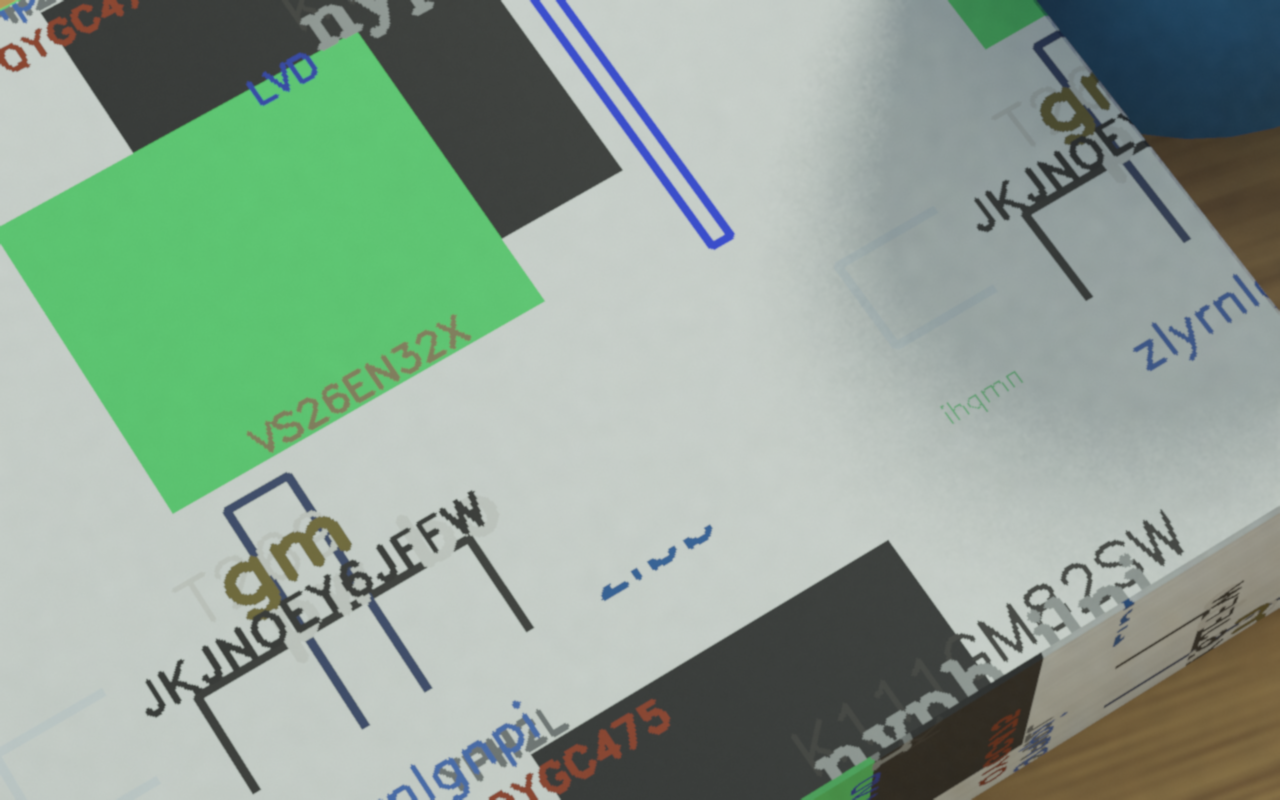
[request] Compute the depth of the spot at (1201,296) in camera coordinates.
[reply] The depth is 0.625 meters.
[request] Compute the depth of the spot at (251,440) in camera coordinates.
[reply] The depth is 0.615 meters.
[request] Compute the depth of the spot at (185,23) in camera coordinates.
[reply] The depth is 0.646 meters.
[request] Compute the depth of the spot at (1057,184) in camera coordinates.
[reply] The depth is 0.633 meters.
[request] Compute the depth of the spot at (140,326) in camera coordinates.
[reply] The depth is 0.624 meters.
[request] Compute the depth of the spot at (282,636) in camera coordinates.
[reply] The depth is 0.602 meters.
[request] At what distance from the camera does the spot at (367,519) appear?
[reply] About 0.610 meters.
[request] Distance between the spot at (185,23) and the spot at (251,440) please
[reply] roughly 0.076 meters
